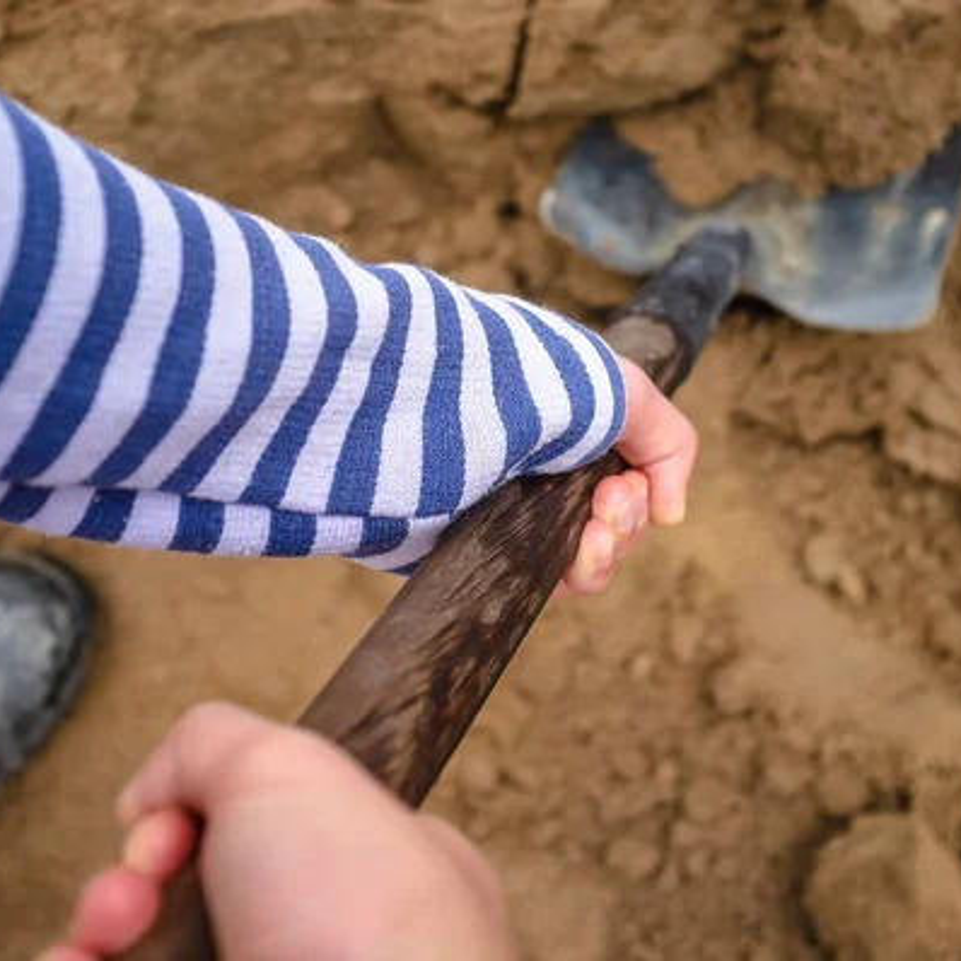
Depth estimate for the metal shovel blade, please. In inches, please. 25.7 inches.
